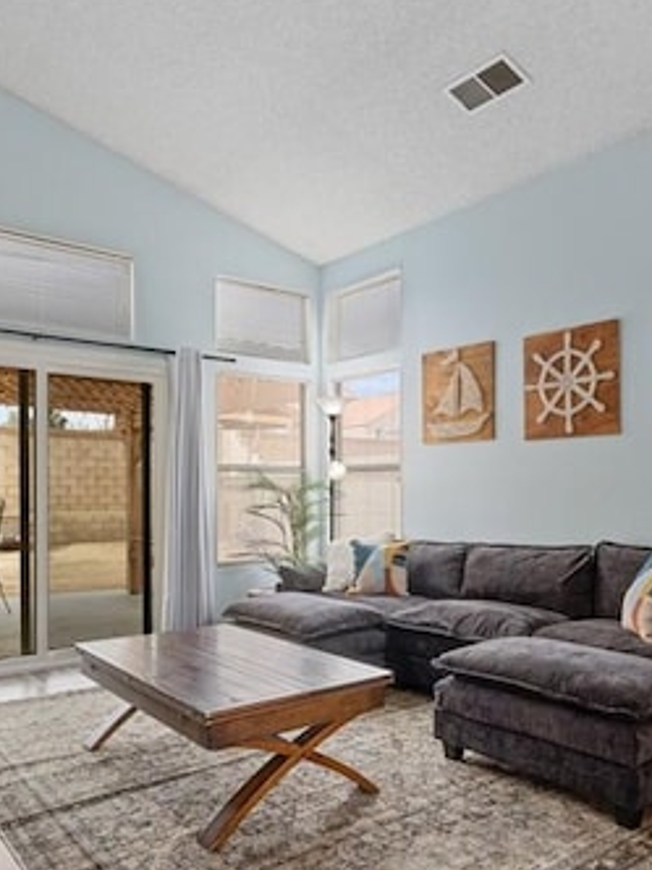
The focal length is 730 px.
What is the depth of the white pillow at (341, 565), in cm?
500.8
